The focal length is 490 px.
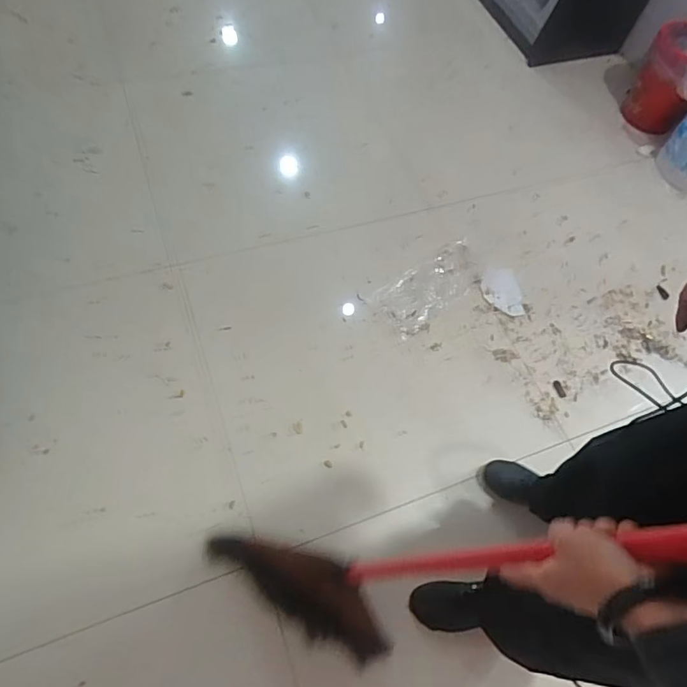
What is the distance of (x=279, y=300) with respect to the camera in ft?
4.557

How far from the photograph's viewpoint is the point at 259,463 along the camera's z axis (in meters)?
1.159

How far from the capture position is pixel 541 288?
1.493 metres

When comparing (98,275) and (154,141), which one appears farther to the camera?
(154,141)

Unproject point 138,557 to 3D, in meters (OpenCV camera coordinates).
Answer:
(-0.436, 0.455, 1.047)

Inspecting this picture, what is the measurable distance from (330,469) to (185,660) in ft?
1.574

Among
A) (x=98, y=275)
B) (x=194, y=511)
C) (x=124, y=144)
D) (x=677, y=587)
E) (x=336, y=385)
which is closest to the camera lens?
(x=677, y=587)

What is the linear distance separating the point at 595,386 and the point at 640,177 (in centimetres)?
91.8

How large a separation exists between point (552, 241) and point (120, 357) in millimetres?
1356

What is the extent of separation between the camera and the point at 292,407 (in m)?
1.234

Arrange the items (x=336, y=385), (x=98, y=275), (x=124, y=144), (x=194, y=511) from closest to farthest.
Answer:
1. (x=194, y=511)
2. (x=336, y=385)
3. (x=98, y=275)
4. (x=124, y=144)

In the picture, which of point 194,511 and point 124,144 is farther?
point 124,144

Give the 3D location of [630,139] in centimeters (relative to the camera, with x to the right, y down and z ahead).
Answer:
(107.6, -76.3, 184.5)

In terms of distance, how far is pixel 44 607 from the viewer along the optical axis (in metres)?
0.974

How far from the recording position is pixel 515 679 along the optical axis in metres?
1.011

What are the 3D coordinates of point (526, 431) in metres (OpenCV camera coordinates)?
(0.477, 0.228, 1.282)

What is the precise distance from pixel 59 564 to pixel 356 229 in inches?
44.97

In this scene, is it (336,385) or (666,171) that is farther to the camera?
(666,171)

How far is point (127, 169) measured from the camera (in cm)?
164.5

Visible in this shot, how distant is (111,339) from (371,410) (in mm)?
703

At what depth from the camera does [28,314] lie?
4.351 feet

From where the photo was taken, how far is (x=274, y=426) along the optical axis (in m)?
1.208

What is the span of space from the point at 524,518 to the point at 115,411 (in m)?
1.005
